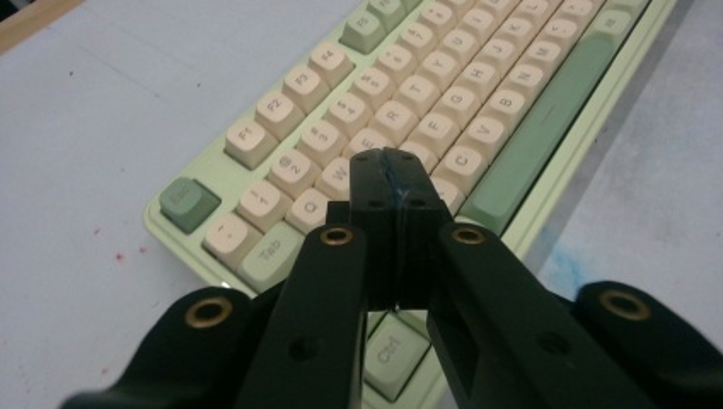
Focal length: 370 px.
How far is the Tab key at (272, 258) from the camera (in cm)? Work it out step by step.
Actual span ≈ 2.6 cm
Edges: (249, 284), (298, 232)
Span in pixels = √((298 − 249)² + (284 − 232)²) = 71 px
Distance = focal length × actual span ÷ span in pixels = 370 × 2.6 ÷ 71 = 13.5 cm
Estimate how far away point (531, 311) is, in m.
0.059
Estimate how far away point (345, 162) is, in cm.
15.7
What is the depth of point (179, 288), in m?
0.172
